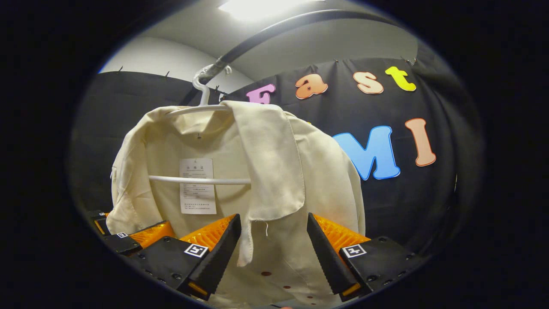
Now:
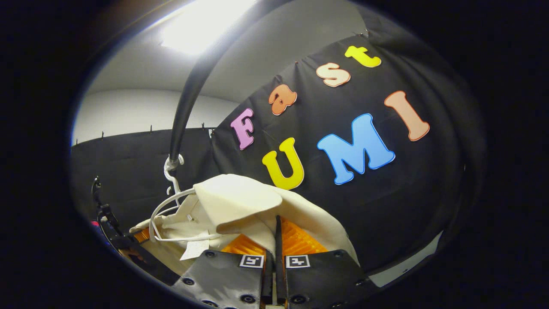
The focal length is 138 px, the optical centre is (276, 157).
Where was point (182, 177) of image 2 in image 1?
hidden
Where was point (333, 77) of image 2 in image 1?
[368, 85]
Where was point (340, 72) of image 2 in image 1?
[375, 83]
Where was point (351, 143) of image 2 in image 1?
[364, 147]
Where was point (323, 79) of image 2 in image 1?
[358, 83]
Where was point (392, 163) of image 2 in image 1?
[395, 179]
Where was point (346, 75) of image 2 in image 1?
[380, 87]
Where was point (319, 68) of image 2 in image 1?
[357, 73]
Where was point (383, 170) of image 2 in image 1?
[384, 183]
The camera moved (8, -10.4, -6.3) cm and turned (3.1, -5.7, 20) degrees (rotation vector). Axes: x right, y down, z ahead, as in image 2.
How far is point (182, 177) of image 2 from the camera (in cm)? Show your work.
Same point in image 1: hidden, so can't triangulate
Depth by eye ~ 94.8 cm
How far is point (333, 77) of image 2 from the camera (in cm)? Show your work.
Same point in image 1: (368, 85)
Lens distortion: too large to triangulate
Depth by eye ~ 63.9 cm
